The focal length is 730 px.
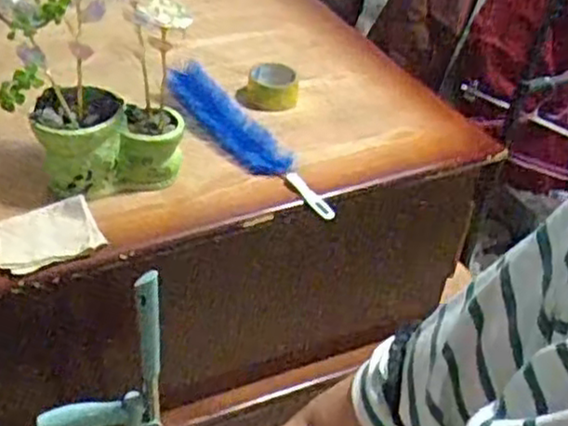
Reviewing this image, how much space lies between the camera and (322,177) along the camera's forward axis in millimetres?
1095

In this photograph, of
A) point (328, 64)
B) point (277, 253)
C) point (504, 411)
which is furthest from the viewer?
point (328, 64)

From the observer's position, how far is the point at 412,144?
1132 mm

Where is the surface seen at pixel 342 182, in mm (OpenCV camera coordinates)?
(86, -45, 1081)

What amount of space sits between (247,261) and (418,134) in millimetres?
332

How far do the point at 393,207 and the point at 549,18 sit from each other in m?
0.470

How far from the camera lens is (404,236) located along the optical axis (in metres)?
1.213

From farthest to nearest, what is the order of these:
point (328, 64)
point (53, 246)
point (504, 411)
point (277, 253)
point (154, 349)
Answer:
point (328, 64) → point (277, 253) → point (53, 246) → point (154, 349) → point (504, 411)

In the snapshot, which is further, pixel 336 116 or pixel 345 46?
pixel 345 46

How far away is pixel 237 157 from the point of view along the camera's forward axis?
1.095 meters

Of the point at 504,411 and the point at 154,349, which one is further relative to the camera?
the point at 154,349

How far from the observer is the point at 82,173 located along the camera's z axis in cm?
96.3

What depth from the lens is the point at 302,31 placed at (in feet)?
4.553

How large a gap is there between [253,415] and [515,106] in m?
0.744

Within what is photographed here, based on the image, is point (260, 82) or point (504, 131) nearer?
point (260, 82)

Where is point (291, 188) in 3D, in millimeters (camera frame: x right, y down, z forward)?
(10, -35, 1043)

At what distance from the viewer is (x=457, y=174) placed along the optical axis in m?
1.153

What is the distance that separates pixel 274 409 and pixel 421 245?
37.9 centimetres

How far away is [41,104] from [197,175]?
0.237 meters

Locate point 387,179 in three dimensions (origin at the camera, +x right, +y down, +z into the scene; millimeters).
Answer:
(151, -50, 1082)

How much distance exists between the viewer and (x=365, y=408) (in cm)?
36.3

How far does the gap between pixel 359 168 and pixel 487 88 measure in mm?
412

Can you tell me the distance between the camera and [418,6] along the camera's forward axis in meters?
1.520
